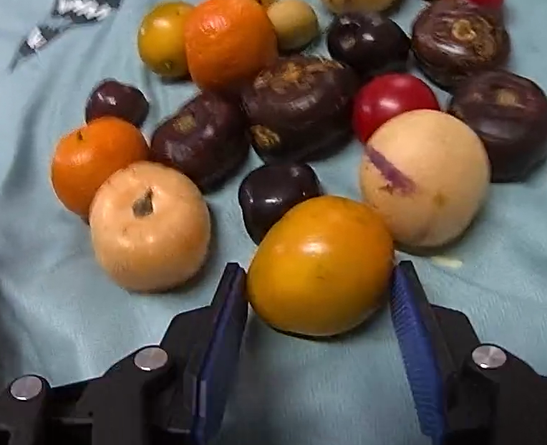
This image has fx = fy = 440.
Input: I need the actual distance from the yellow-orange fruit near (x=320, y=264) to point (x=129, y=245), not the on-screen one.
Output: 2.6in
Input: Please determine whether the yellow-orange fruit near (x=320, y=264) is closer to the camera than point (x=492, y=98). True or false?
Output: True
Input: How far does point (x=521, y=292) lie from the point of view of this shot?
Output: 4.5in
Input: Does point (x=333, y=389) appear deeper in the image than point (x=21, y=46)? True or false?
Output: False
